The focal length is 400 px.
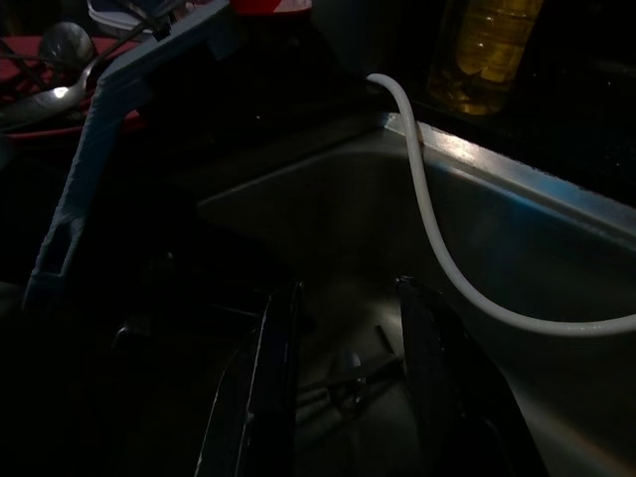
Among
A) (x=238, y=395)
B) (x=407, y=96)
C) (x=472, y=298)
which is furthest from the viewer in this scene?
(x=407, y=96)

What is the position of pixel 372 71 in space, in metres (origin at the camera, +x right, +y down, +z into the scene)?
(0.057, -0.168, 0.422)

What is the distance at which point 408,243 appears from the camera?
0.395 meters

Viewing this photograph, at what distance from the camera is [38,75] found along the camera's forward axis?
31.2cm

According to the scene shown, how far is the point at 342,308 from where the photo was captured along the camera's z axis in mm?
448

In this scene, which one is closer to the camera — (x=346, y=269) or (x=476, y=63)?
(x=476, y=63)

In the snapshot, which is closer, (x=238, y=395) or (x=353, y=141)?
(x=238, y=395)

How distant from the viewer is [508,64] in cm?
35.9

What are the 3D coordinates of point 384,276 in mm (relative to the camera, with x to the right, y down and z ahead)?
(71, 51, 435)

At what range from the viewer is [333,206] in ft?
1.259

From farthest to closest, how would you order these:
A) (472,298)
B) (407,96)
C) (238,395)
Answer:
(407,96)
(472,298)
(238,395)

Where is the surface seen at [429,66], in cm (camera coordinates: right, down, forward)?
(12.3, -18.2, 44.2)

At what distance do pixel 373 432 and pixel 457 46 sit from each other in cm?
37.6

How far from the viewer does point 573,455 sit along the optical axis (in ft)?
1.134

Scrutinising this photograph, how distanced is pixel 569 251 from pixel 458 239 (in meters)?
0.089

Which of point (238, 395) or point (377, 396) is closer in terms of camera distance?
point (238, 395)

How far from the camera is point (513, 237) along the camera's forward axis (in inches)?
13.40

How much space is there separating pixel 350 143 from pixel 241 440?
1.141 feet

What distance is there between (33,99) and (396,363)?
382 mm

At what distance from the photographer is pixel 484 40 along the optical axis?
36.4cm

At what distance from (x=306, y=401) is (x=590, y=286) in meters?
0.268

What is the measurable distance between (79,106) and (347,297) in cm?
31.0

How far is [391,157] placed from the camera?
0.382 metres
